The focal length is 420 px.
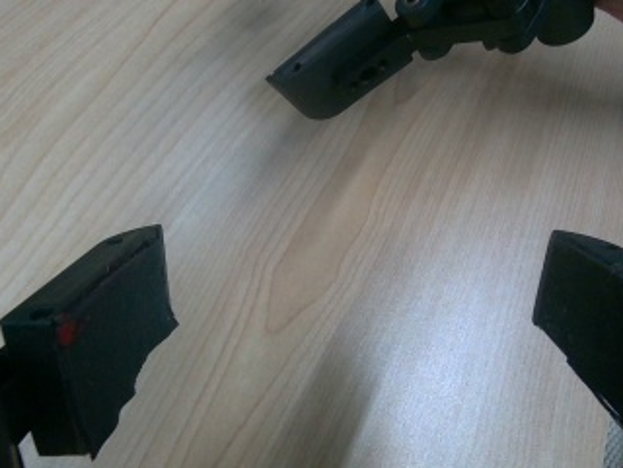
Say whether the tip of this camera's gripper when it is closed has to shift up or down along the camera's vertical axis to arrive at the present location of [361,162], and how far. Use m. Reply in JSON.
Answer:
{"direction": "up", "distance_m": 0.040}

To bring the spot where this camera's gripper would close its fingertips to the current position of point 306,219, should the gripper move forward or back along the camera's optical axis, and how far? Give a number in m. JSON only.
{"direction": "forward", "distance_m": 0.062}

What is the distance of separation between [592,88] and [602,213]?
83 millimetres

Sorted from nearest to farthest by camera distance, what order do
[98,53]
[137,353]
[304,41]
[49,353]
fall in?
[49,353], [137,353], [98,53], [304,41]

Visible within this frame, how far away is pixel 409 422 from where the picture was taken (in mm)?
147

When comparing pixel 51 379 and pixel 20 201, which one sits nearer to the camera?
pixel 51 379

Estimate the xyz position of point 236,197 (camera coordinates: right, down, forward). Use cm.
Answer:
(-3.1, -1.5, 17.6)

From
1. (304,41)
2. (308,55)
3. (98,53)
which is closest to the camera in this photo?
(308,55)

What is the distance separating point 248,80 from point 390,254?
0.108 metres

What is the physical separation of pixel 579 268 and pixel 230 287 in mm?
114

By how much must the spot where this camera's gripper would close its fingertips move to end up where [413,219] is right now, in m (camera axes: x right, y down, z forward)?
(0.034, -0.014, 0.069)

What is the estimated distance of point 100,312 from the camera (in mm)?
70

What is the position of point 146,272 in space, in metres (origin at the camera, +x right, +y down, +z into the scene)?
(-0.033, 0.008, 0.085)

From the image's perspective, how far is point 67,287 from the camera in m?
0.068

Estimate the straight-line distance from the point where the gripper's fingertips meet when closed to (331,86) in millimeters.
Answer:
60

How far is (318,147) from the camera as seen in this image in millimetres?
192

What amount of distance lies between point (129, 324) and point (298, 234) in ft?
0.325

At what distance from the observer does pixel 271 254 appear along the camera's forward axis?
0.549 ft

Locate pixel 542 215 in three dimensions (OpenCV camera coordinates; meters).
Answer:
(0.105, -0.008, 0.192)

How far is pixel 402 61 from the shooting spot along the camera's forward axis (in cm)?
13.3

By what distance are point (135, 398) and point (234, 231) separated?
0.069 metres

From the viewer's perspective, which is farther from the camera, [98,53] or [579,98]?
[579,98]

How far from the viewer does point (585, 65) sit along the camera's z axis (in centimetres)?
24.1

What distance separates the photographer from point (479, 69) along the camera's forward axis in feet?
0.748

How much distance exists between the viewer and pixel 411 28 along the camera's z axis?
127 millimetres

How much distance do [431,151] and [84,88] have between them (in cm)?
16.1

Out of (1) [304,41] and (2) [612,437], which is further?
(1) [304,41]
